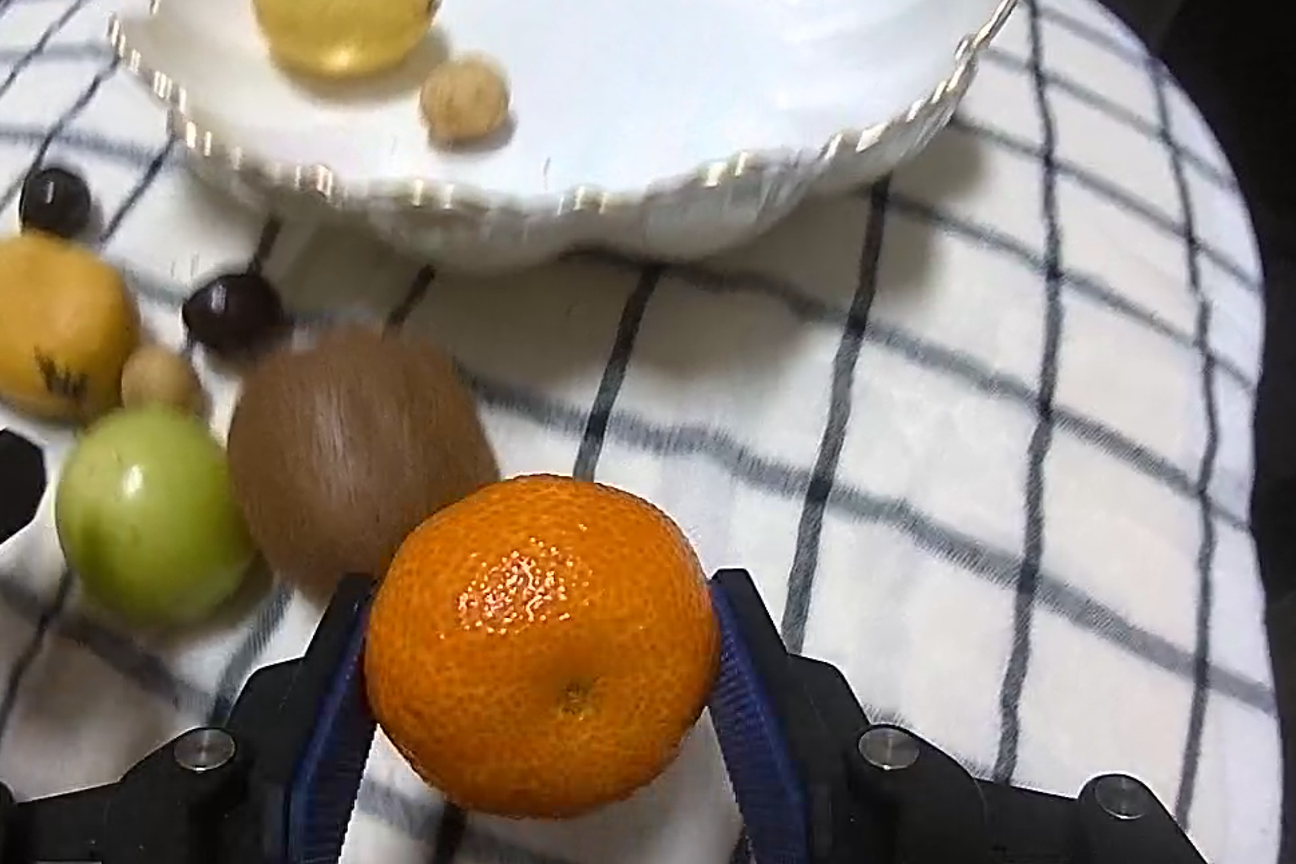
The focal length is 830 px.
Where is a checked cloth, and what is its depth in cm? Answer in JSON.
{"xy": [956, 411], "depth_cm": 20.2}
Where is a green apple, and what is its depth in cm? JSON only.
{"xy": [146, 519], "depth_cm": 15.5}
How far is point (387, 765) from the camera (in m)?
0.165
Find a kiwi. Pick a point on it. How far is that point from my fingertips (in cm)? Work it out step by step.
Where the fingertips would meet: pixel (550, 603), depth: about 12.9 cm
Kiwi: pixel (355, 435), depth: about 15.6 cm
Forward = object depth - fingertip depth = 15.6 - 12.9 = 2.7 cm
Right of the fingertips: about -3.7 cm
Down from the fingertips: about -2.5 cm
Total distance = sqrt(forward^2 + right^2 + down^2) = sqrt(2.7^2 + (-3.7)^2 + (-2.5)^2) = 5.2 cm
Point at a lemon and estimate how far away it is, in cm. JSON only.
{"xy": [347, 0], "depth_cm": 23.5}
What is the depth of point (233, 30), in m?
0.255
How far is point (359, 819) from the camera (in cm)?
15.8
